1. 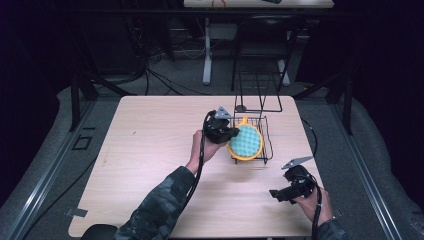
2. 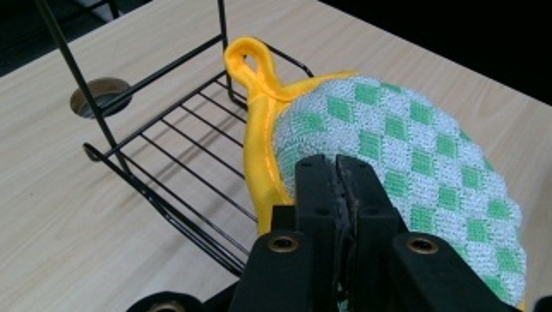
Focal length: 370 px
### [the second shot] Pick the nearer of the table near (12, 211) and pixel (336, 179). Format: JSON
{"estimate": "pixel (336, 179)"}

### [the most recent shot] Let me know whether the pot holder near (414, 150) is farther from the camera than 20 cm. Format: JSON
{"estimate": false}

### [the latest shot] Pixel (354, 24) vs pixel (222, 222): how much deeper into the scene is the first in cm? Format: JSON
{"estimate_cm": 14.8}

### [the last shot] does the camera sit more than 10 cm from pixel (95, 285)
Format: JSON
{"estimate": true}

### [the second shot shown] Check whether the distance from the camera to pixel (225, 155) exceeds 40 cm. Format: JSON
{"estimate": false}

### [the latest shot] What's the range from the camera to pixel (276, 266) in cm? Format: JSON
{"estimate_cm": 6.5}

